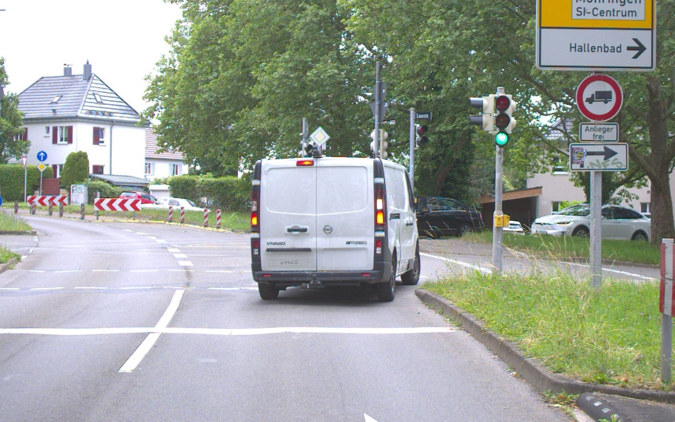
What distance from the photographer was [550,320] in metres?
13.1

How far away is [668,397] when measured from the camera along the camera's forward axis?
9.35 meters

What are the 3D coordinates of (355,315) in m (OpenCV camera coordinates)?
(0.23, 1.28, 16.59)

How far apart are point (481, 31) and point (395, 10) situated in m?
3.21

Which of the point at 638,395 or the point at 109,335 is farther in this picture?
the point at 109,335

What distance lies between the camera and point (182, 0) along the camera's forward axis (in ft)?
218

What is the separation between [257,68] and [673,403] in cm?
5042

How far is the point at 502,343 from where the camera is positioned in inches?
501

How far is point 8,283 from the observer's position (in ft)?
72.1

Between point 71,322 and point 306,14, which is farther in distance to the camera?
point 306,14

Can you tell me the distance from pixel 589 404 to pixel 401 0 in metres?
27.2

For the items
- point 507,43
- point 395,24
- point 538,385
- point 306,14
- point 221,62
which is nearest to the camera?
point 538,385

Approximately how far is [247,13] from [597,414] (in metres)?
50.5

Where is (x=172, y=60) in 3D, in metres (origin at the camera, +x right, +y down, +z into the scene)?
(-8.27, -7.53, 67.47)

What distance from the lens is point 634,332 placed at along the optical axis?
1265 centimetres

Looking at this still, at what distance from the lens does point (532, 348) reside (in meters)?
11.9

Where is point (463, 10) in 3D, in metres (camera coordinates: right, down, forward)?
(3.46, -5.46, 36.78)

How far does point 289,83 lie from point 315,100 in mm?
3550

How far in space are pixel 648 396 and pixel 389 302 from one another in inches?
339

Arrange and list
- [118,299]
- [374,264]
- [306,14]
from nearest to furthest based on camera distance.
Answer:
1. [374,264]
2. [118,299]
3. [306,14]

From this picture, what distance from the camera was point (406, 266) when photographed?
1865cm

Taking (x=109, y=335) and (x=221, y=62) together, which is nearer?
(x=109, y=335)

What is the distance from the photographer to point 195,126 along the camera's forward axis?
62385 millimetres
